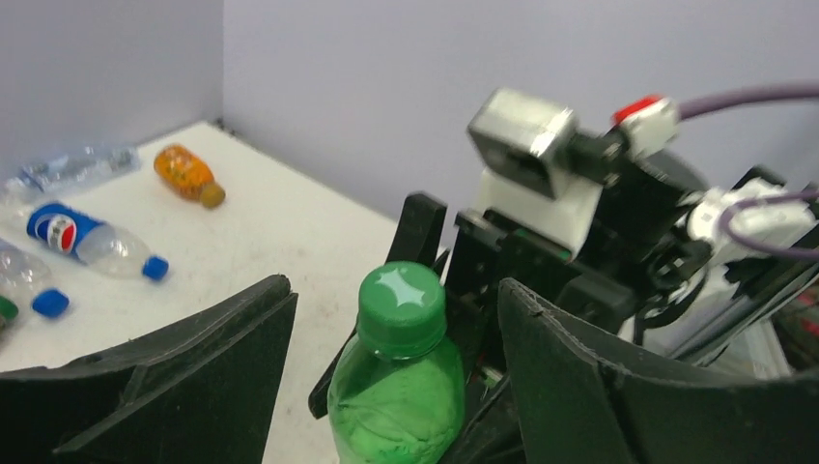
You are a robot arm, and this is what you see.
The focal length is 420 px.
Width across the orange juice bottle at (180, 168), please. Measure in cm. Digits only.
6.4

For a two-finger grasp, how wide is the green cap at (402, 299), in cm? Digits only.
2.8

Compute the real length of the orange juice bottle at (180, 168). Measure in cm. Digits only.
12.8

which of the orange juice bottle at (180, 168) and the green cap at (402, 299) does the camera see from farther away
orange juice bottle

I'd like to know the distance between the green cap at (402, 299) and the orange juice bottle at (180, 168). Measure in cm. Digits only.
66.1

